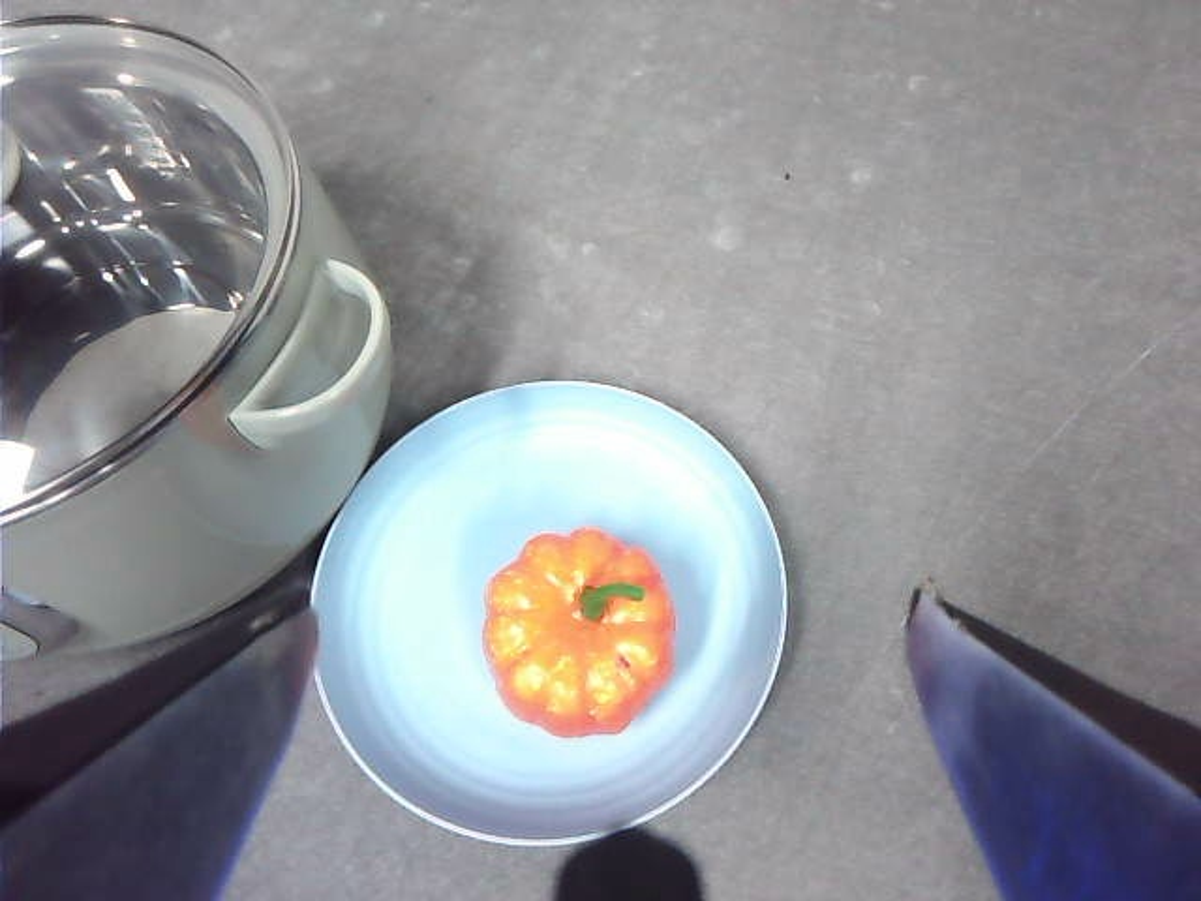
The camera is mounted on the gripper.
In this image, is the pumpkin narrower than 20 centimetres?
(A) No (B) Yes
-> B
